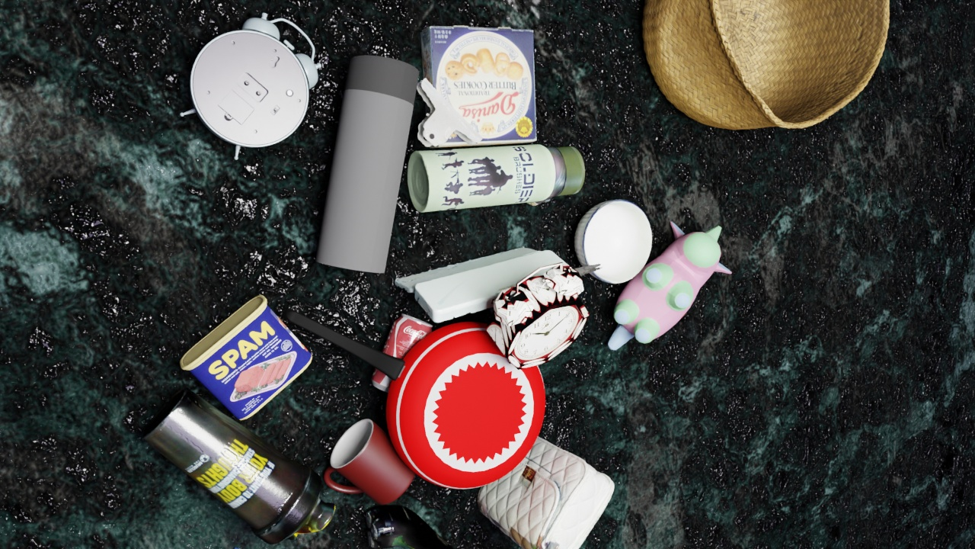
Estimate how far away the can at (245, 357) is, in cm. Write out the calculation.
Edge pixels: (209, 391), (287, 326)
Physical size ≈ 11.7 cm
Apparent size = sqrt((287 - 209)^2 + (391 - 326)^2) = 102 px
Focal length ≈ 700 px
Depth = focal length * physical size / apparent size = 700 * 11.7 / 102 = 80.3 cm
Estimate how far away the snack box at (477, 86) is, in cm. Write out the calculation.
Edge pixels: (475, 27), (475, 145)
Physical size ≈ 15.1 cm
Apparent size = 145 - 27 = 118 px
Depth = focal length * physical size / apparent size = 700 * 15.1 / 118 = 89.6 cm
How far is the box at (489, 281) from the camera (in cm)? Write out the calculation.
Edge pixels: (414, 298), (563, 260)
Physical size ≈ 19.4 cm
Apparent size = sqrt((563 - 414)^2 + (298 - 260)^2) = 154 px
Depth = focal length * physical size / apparent size = 700 * 19.4 / 154 = 88.2 cm
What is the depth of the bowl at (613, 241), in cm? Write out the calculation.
Edge pixels: (613, 199), (613, 284)
Physical size ≈ 12.0 cm
Apparent size = 284 - 199 = 85 px
Depth = focal length * physical size / apparent size = 700 * 12.0 / 85 = 98.8 cm
